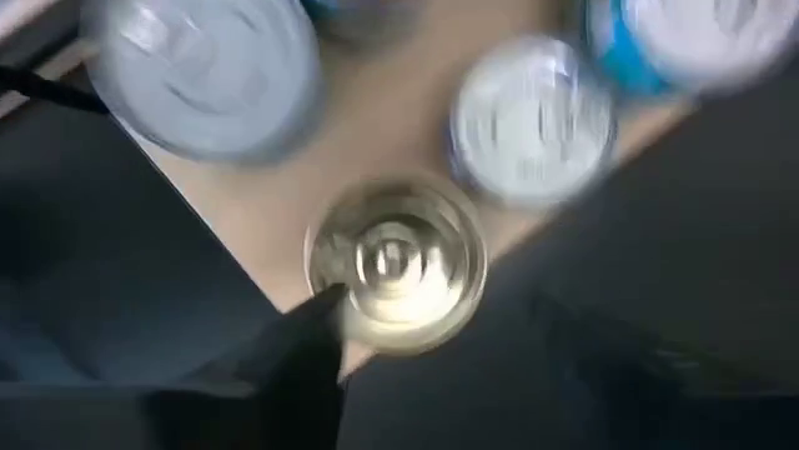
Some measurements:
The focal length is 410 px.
The gripper needs to line up with the gold-lidded tin located at (x=398, y=261); what side-to-side move does that take (centimeters)? Positive means right.
Answer: -1.2
How far is the gold-lidded tin located at (x=398, y=261) beyond where the jaws currently end, along the gripper axis (centimeters)?
Answer: 7.4
